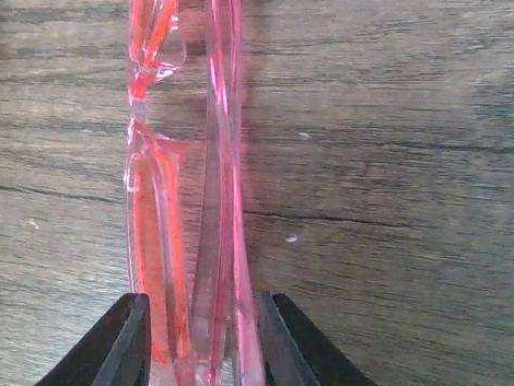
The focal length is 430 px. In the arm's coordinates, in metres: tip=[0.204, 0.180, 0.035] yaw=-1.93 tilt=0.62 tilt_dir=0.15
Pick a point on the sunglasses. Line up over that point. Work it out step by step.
Sunglasses: pixel (215, 121)
Going straight down, the gripper lands at: (230, 299)
Error right in the image ~ -0.005 m
Error up in the image ~ 0.050 m
Image right, in the arm's axes = (cos(yaw), sin(yaw)) = (cos(-1.93), sin(-1.93)) = (-0.352, -0.936)
Image up, in the arm's axes = (-sin(yaw), cos(yaw)) = (0.936, -0.352)
Move = error right * image right + error up * image up = -0.005 * (-0.352, -0.936) + 0.050 * (0.936, -0.352) = (0.049, -0.013) m
Goal = tip + move = (0.204, 0.180) + (0.049, -0.013) = (0.253, 0.167) m
Distance to move = sqrt(0.049**2 + (-0.013)**2) = 0.051 m
Already lined up (within 0.02 m)? 0.051 >= 0.02, so no
